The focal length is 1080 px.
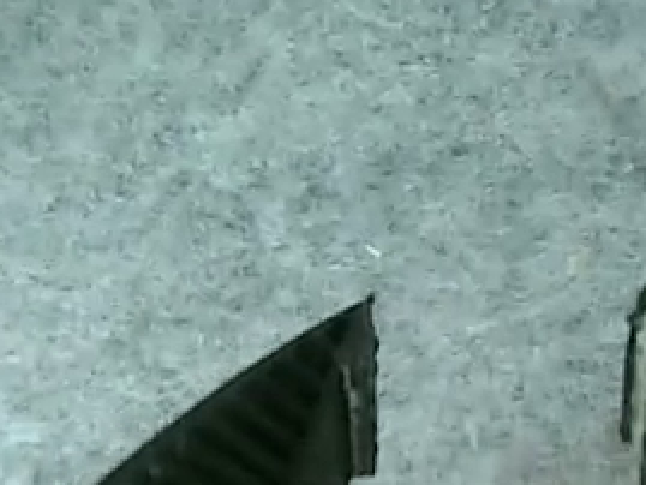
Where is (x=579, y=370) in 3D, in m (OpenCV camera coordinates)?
(0.041, 0.021, 0.172)

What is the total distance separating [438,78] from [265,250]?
0.039 metres

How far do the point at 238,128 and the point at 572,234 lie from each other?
0.053 metres

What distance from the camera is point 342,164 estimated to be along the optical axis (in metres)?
0.163

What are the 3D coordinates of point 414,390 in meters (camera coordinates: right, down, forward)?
(0.015, 0.024, 0.177)

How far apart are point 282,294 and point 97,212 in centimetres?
3.1

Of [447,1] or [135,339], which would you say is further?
[135,339]

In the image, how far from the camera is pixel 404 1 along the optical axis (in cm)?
15.2

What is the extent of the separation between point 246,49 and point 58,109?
0.030 metres

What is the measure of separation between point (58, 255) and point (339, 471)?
0.072 meters

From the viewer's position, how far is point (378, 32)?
0.507 feet

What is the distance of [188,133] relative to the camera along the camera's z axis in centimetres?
16.4

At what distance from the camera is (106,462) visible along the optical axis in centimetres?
19.0

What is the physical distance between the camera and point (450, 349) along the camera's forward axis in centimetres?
17.3

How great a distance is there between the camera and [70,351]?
0.182 m

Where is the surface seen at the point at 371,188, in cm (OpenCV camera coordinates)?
(0.7, -0.8, 16.4)

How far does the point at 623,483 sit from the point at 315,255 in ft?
0.211

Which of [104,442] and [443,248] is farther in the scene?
[104,442]

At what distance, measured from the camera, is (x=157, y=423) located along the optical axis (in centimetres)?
18.6

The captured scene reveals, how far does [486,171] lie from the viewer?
0.527ft

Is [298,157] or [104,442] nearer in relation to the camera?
[298,157]
